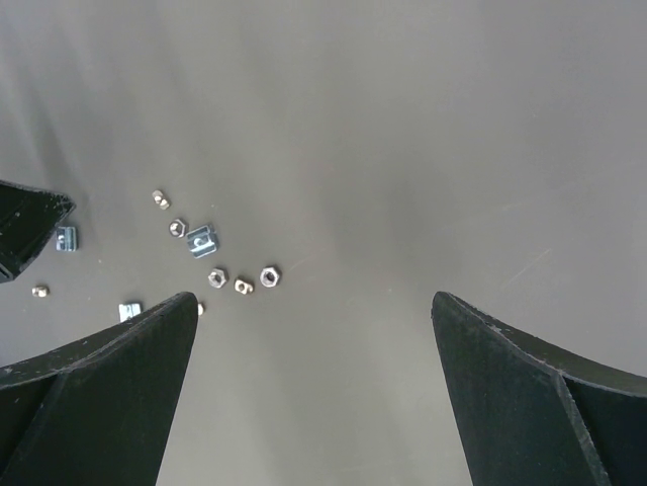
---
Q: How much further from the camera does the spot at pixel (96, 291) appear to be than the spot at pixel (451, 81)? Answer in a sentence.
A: From the camera, the spot at pixel (96, 291) is more distant than the spot at pixel (451, 81) by 3.6 inches.
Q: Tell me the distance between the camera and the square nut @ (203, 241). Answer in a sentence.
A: Along the camera's viewing axis, the square nut @ (203, 241) is 11.3 inches out.
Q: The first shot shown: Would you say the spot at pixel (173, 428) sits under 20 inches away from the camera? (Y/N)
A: Y
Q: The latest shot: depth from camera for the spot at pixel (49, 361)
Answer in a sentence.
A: Measured from the camera, the spot at pixel (49, 361) is 3.2 inches away.
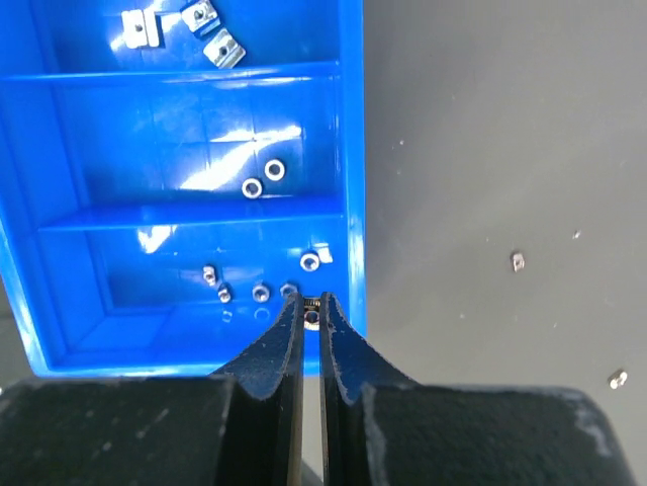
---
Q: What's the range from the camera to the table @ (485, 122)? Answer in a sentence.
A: From where the picture was taken, the table @ (485, 122) is about 10.8 inches away.
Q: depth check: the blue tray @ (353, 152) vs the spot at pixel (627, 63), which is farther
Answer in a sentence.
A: Checking the blue tray @ (353, 152) against the spot at pixel (627, 63), the farther from the camera turns out to be the spot at pixel (627, 63).
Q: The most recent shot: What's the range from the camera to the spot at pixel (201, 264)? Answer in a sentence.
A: Along the camera's viewing axis, the spot at pixel (201, 264) is 11.8 inches out.
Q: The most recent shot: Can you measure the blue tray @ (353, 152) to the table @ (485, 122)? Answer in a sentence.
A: distance from the blue tray @ (353, 152) to the table @ (485, 122) is roughly 5.1 inches
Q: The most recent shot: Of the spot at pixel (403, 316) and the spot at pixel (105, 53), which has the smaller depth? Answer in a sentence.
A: Of the spot at pixel (403, 316) and the spot at pixel (105, 53), the shallower in depth is the spot at pixel (105, 53).
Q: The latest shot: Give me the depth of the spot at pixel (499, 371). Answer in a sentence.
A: The estimated depth of the spot at pixel (499, 371) from the camera is 13.4 inches.
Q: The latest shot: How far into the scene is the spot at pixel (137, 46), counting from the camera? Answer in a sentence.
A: The spot at pixel (137, 46) lies at roughly 9.7 inches from the camera.
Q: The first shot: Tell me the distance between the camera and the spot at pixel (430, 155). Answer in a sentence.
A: Along the camera's viewing axis, the spot at pixel (430, 155) is 9.5 inches out.
